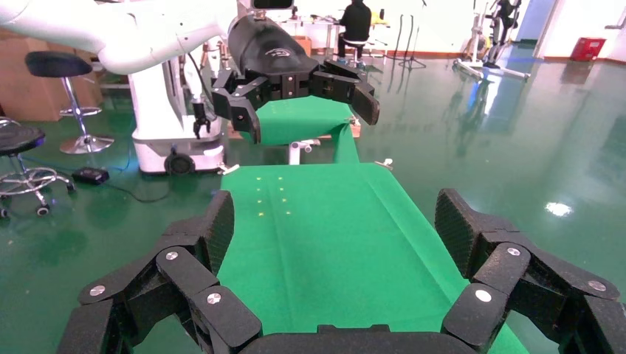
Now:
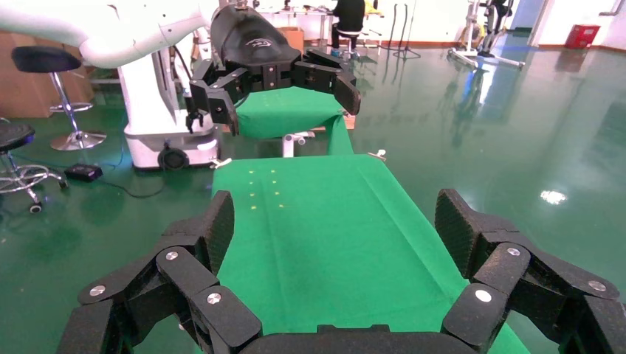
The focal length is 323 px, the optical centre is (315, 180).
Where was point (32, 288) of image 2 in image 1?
[37, 290]
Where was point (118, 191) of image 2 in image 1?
[124, 195]
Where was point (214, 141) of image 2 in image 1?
[220, 147]
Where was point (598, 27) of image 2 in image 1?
[604, 40]
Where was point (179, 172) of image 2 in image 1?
[184, 177]
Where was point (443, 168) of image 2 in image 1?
[448, 178]
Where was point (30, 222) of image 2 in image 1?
[37, 224]
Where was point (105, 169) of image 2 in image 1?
[112, 172]
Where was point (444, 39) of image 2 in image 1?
[450, 50]
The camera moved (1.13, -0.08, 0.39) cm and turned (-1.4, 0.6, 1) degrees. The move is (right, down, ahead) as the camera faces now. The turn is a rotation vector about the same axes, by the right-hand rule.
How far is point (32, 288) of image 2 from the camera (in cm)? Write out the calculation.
In image 1: (37, 290)
Lens distortion: small
With the camera's turn undone = (37, 290) rotated by (1.4, -0.6, -1) degrees = (35, 287)
Shift in x = 35 - 32 = 3 px, too small to triangulate
Estimated depth: about 127.2 cm
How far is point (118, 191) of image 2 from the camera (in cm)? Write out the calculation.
In image 1: (124, 195)
Lens distortion: small
With the camera's turn undone = (124, 195) rotated by (1.4, -0.6, -1) degrees = (120, 191)
Shift in x = 120 - 118 = 2 px, too small to triangulate
Estimated depth: about 180.0 cm
